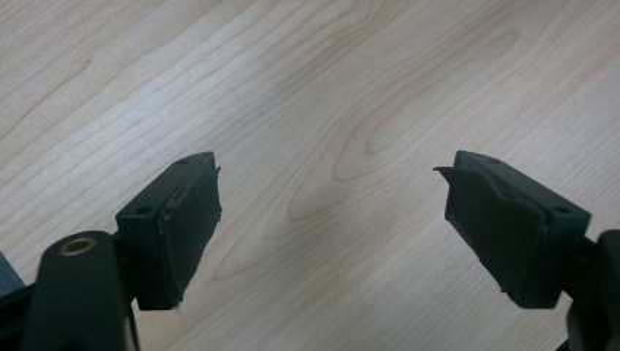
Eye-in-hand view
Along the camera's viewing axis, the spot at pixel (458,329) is 15 centimeters out.
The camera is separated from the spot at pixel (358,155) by 16 centimeters.
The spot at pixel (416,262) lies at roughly 16 centimeters from the camera.
